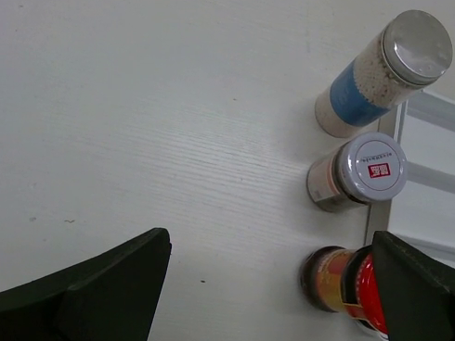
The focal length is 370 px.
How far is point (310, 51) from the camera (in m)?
0.417
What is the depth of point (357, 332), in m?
0.386
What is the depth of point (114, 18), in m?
0.359
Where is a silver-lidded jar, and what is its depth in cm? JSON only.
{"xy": [407, 56], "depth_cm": 27.0}
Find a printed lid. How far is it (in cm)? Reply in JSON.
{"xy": [372, 163], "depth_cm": 31.0}
